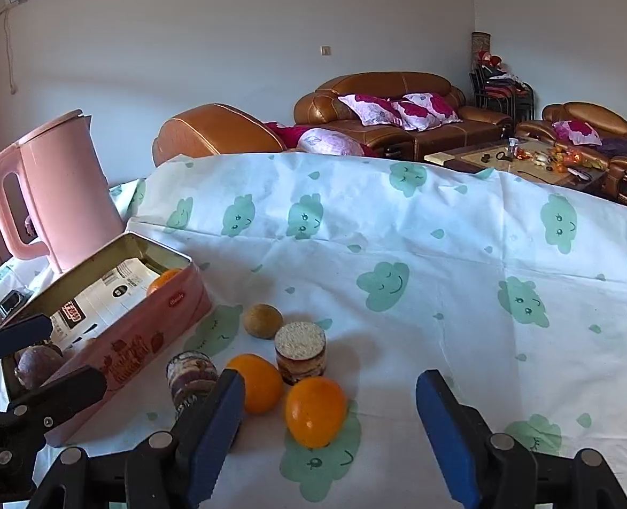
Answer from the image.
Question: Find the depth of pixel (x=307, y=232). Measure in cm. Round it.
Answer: I'd say 37 cm.

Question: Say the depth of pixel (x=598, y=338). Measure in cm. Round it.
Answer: It's about 19 cm away.

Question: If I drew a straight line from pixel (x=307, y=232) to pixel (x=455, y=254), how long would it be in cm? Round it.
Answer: Roughly 16 cm in a straight line.

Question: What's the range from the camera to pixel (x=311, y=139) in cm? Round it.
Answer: I'd say 144 cm.

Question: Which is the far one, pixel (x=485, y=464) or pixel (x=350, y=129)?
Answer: Pixel (x=350, y=129) is deeper.

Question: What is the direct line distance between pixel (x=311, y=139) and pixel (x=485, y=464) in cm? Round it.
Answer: About 149 cm.

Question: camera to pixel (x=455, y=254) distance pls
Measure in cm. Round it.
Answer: Roughly 31 cm from the viewpoint.

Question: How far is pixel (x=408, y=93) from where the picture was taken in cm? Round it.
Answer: I'd say 279 cm.

